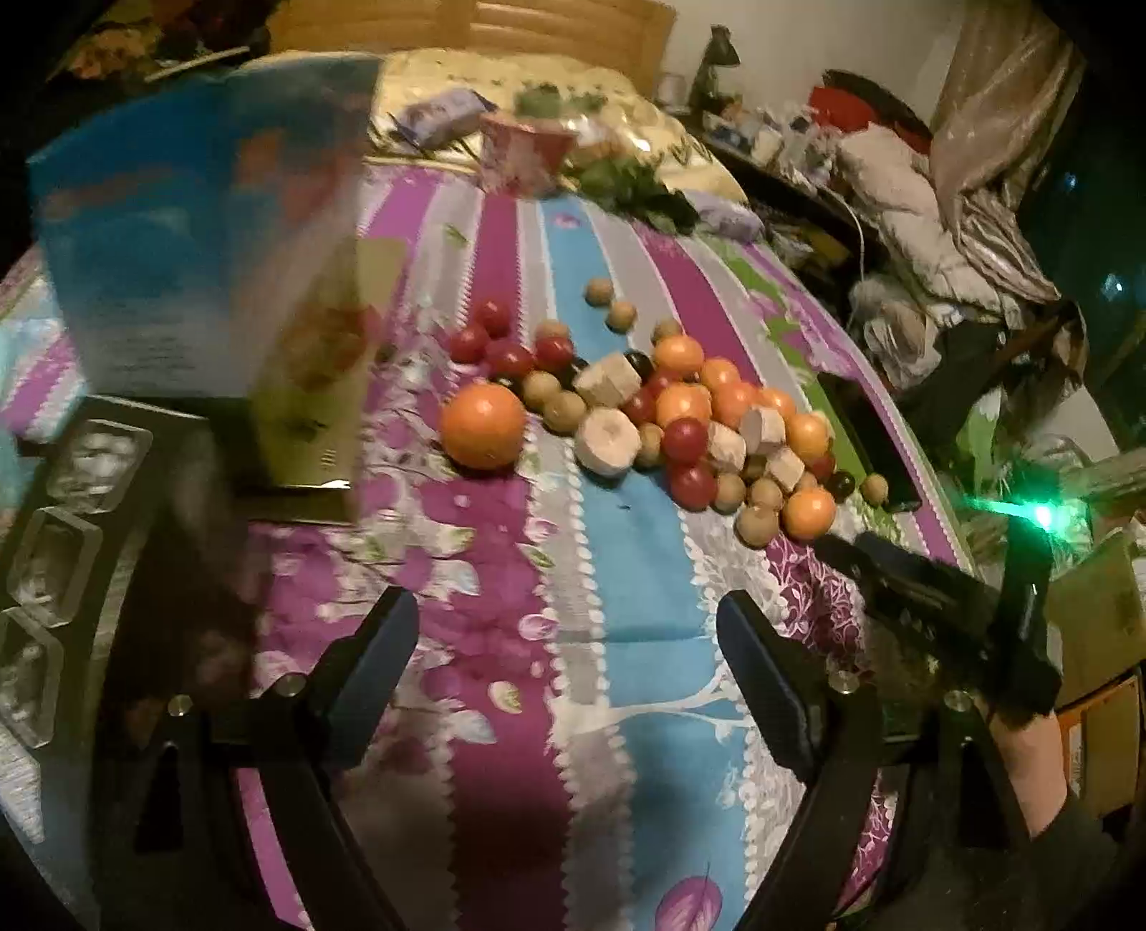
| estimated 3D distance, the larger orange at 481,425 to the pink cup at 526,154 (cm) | 42 |
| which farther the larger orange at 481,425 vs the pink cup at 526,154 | pink cup |
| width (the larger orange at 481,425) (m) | 0.04 |
